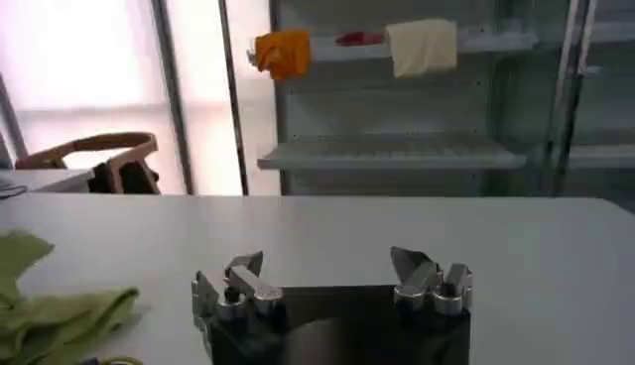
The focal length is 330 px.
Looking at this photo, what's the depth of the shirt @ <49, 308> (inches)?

12.6 inches.

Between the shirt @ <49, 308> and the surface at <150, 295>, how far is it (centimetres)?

8.9 centimetres.

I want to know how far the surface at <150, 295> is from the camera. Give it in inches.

14.2 inches.

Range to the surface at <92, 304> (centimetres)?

32.8 centimetres.

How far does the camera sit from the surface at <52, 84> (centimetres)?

199.5 centimetres.

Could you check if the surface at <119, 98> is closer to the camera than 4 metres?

Yep.

